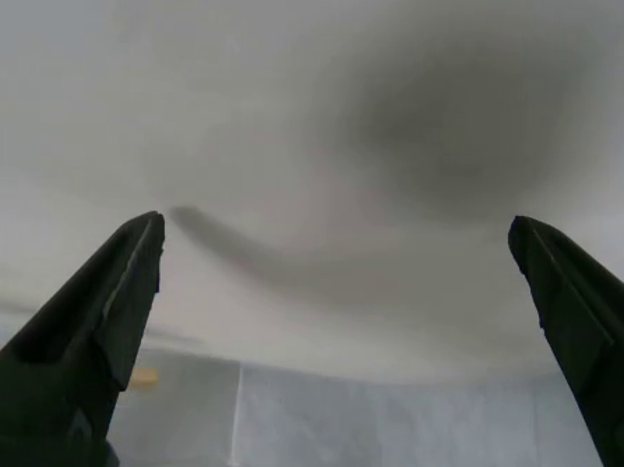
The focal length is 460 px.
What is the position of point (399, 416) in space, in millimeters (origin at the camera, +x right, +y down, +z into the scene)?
(141, 296, 737)

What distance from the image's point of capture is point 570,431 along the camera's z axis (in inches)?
23.25

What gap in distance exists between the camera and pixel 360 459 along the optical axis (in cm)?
75.3

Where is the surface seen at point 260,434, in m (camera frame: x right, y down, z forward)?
(-0.102, 0.393, 0.887)

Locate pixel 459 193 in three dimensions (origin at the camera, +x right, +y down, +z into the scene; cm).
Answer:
(5.3, -1.5, 16.6)

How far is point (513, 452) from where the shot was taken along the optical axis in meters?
0.623

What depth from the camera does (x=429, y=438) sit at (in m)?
0.698

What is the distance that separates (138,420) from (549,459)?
60.1 cm

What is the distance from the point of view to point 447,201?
0.168 meters

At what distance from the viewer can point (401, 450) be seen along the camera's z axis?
2.350ft

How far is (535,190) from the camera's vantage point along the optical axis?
17.1cm

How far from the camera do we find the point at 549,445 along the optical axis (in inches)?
23.66

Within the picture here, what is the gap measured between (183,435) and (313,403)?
235 millimetres

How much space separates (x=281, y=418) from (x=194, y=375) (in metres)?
0.190

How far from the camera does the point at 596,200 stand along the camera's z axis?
18.0cm
